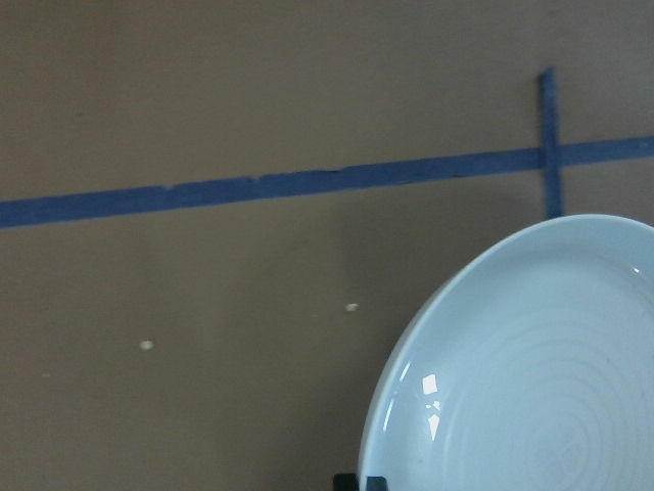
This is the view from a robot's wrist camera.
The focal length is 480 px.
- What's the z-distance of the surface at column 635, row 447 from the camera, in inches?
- It's 8.0 in away.
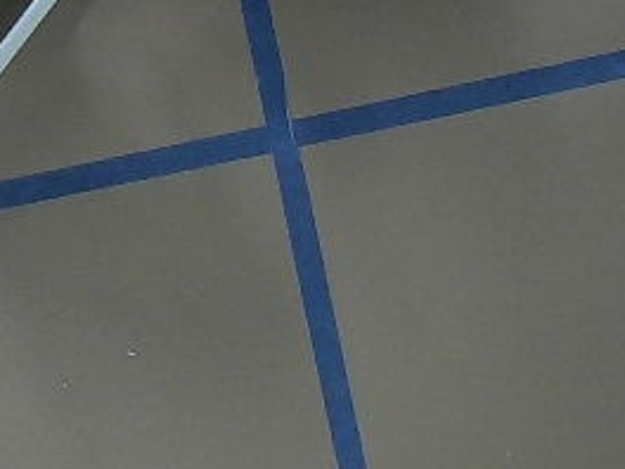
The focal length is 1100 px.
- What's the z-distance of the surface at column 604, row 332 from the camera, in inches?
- It's 14.9 in away.
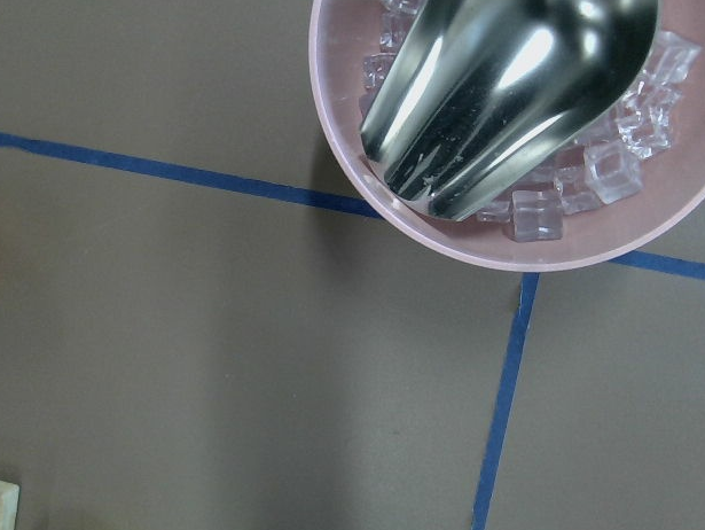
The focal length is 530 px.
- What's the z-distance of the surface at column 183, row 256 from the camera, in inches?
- It's 13.7 in away.
